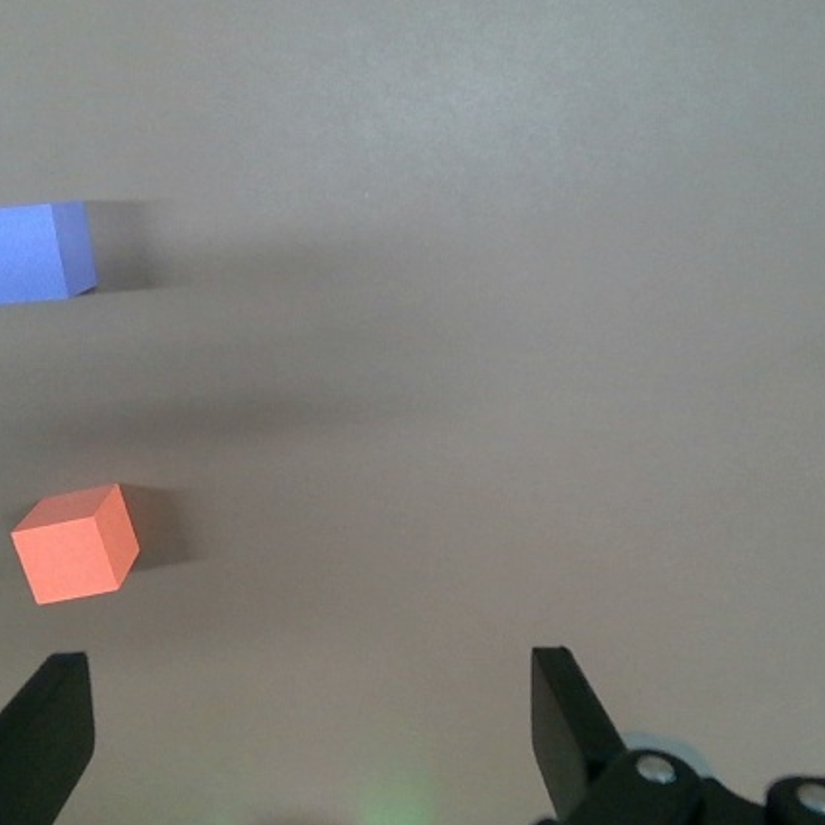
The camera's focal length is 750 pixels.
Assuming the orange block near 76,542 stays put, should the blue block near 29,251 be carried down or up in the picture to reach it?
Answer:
down
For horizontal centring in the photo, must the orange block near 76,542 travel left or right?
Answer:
right
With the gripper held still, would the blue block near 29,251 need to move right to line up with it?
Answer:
yes
